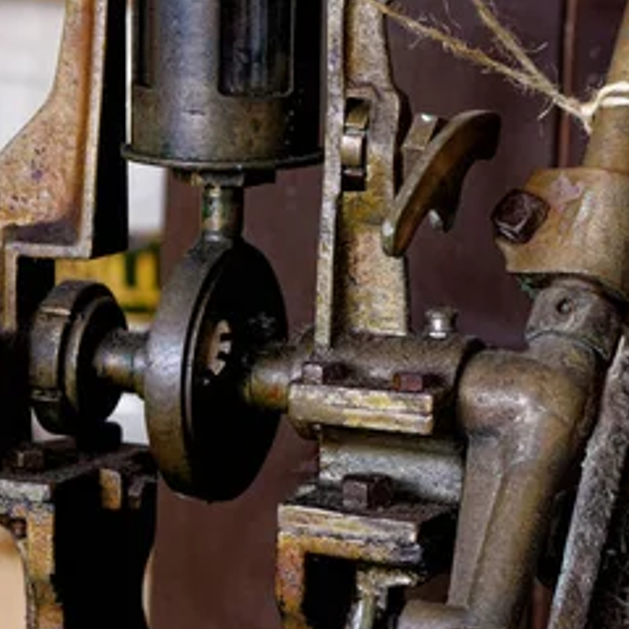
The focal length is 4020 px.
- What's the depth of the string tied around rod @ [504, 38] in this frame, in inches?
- 76.1 in
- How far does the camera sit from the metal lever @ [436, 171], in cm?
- 186.8 cm
